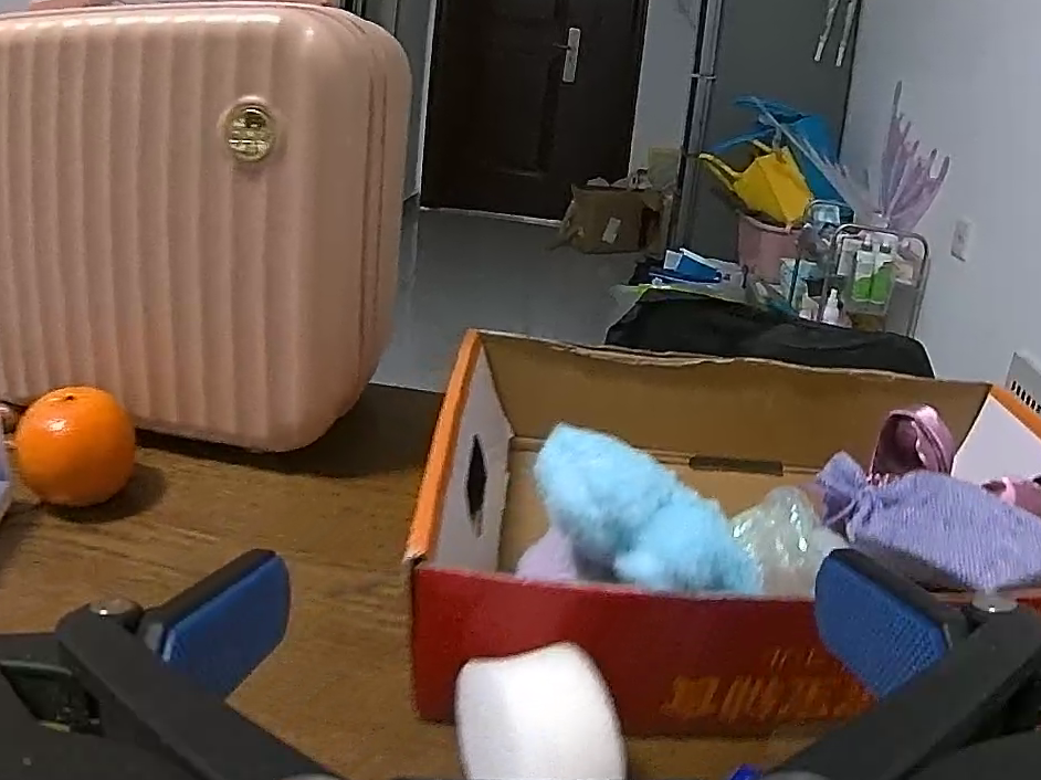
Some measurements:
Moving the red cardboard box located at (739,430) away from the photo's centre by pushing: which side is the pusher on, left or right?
left
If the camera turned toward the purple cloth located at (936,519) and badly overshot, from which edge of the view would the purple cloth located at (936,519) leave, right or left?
left
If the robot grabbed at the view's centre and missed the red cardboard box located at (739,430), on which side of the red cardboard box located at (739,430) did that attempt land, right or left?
left
